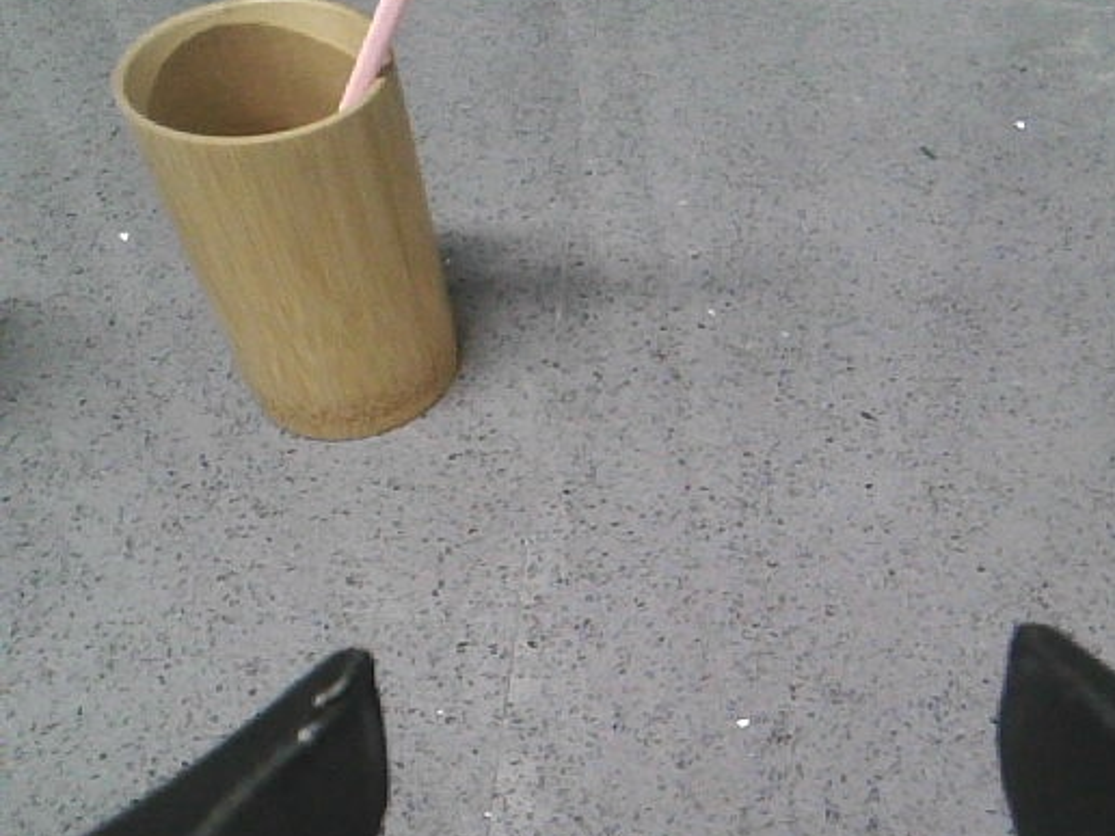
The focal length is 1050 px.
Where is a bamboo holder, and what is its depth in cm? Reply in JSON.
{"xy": [294, 197], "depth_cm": 30.4}
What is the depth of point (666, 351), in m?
0.418
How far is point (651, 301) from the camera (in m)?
0.437
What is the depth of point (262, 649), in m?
0.330
